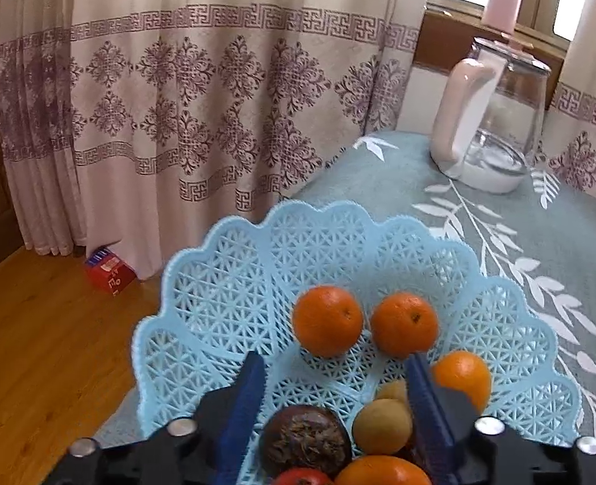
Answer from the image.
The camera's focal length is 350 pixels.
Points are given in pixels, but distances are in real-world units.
Q1. Please compute the straight-line distance between the point at [171, 393] and the point at [545, 237].
A1. approx. 15.7 in

Q2. Along the viewing direction, how far away is the point at [171, 249]?
A2. approx. 42.7 in

Q3. Is the point at [80, 285] nearer to the camera than the point at [545, 237], or the other way round?
A3. the point at [545, 237]

Q4. Along the viewing direction, how far away is the point at [171, 393]?
A4. approx. 4.7 in

Q5. Quick sanity check: the point at [249, 187] more than 20 in out from the camera? (yes/no)
A5. yes

Q6. The point at [215, 434] is how far from the point at [171, 249]?
A6. approx. 42.6 in

